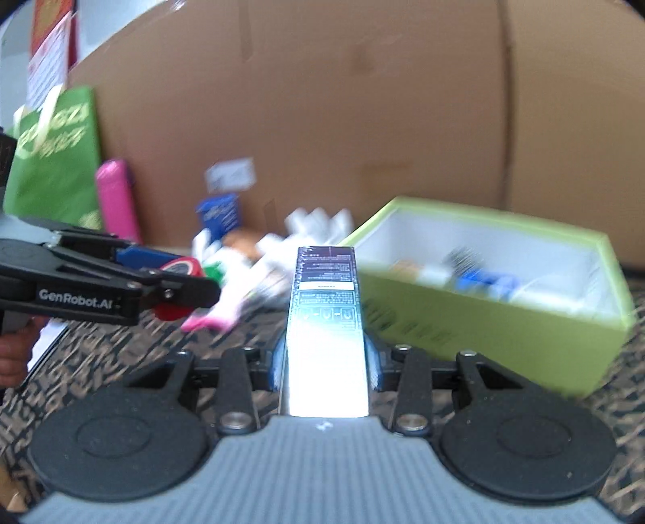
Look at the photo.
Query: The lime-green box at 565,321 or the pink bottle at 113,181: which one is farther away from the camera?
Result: pink bottle
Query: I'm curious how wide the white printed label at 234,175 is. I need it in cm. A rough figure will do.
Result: 5
